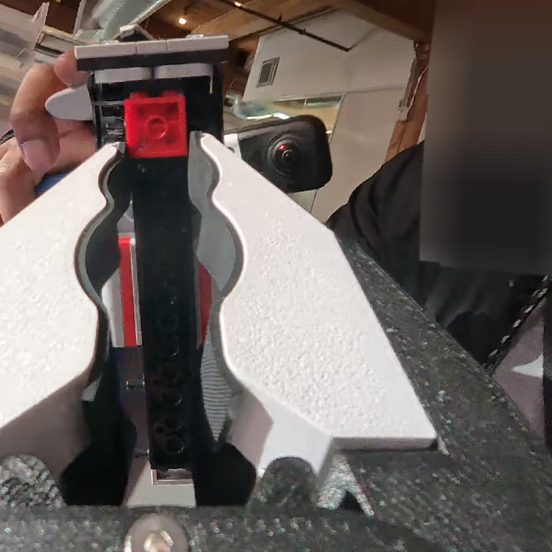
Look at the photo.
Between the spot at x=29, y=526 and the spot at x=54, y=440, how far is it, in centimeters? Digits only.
1.8
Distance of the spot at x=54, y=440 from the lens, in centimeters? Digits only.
6.9
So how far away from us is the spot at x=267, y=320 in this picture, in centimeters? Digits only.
8.3
